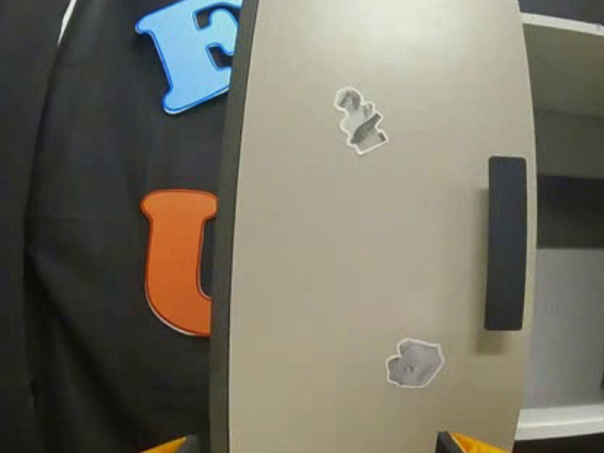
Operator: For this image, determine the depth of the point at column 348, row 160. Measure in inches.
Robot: 14.8 inches
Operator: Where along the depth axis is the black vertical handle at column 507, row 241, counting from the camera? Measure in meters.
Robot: 0.319 meters
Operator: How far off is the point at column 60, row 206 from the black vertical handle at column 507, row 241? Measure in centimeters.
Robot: 81.9 centimeters
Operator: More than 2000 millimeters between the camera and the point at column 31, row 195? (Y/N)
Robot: N
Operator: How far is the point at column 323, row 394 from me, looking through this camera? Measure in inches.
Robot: 14.2 inches
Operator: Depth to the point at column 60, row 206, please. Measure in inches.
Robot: 33.0 inches
